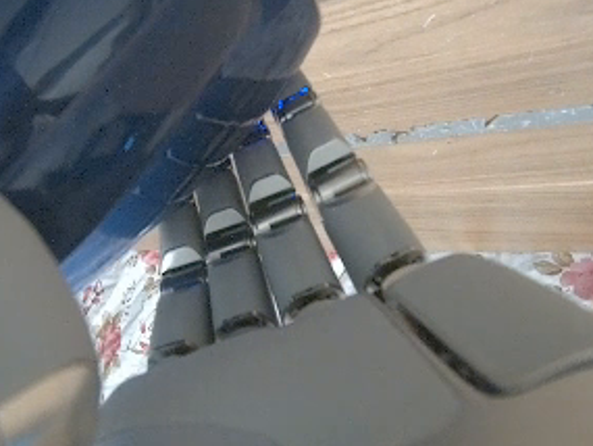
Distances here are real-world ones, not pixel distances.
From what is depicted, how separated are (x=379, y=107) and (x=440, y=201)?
0.487ft

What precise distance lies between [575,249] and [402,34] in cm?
35.2

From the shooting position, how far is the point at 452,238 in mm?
519

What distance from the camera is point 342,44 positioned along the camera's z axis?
26.3 cm

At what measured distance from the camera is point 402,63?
275mm

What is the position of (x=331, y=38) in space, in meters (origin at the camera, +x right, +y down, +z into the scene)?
(0.017, -0.092, 0.259)

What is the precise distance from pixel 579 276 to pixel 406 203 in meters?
0.199

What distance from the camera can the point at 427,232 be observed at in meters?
0.509

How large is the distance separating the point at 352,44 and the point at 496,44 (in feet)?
0.235

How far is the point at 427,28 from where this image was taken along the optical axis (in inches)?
9.77

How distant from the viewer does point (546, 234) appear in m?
0.483

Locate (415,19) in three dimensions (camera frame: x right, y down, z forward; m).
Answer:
(0.057, -0.093, 0.243)

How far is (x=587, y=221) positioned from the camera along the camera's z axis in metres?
0.448

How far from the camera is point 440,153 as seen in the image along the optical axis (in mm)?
360

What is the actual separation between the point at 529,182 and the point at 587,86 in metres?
0.114

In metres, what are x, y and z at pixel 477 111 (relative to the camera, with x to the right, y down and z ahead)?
(0.109, -0.064, 0.311)

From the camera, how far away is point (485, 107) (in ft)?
1.005
